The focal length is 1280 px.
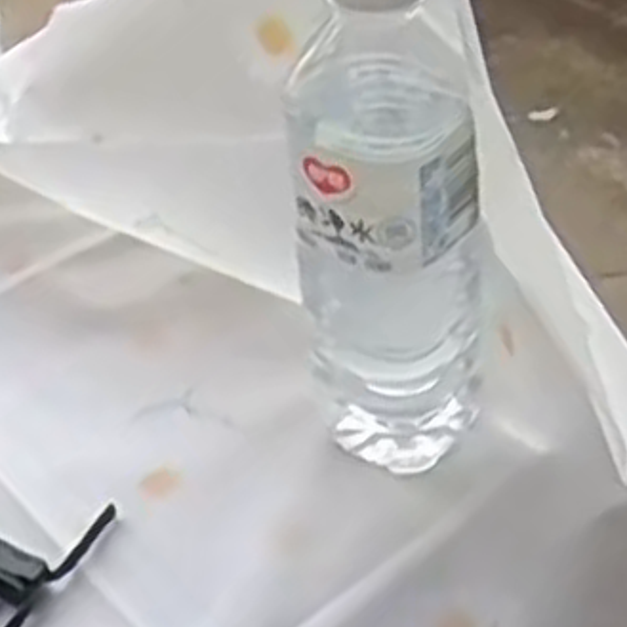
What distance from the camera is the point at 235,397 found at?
54.8 centimetres

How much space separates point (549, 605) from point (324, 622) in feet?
0.258

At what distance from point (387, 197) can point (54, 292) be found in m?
0.228

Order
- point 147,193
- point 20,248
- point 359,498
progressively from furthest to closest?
point 20,248 > point 147,193 > point 359,498

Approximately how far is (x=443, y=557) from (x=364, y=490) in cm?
4.7

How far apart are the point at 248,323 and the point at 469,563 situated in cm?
16.6

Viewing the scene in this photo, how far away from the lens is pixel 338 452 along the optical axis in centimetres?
51.8

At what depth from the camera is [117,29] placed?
0.522 meters

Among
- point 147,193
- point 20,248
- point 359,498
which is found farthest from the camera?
point 20,248

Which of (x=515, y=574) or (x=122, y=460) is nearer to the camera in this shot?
(x=515, y=574)

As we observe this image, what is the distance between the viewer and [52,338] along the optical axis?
0.580 meters

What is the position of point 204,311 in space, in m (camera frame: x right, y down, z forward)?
(-0.049, -0.001, 0.588)

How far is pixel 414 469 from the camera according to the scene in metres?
0.509

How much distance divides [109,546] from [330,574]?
0.276ft

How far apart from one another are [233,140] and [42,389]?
5.31 inches

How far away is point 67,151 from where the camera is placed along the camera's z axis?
0.562 meters

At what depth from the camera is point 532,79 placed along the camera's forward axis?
6.013ft

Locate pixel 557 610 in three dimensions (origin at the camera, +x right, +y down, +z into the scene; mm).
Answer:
(83, 101, 434)

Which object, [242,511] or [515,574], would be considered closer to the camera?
[515,574]

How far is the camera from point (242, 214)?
1.818 ft

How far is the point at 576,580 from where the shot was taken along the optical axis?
0.440 meters

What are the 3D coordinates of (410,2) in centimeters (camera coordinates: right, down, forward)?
(3.1, -10.0, 40.9)

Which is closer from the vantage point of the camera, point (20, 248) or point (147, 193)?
point (147, 193)
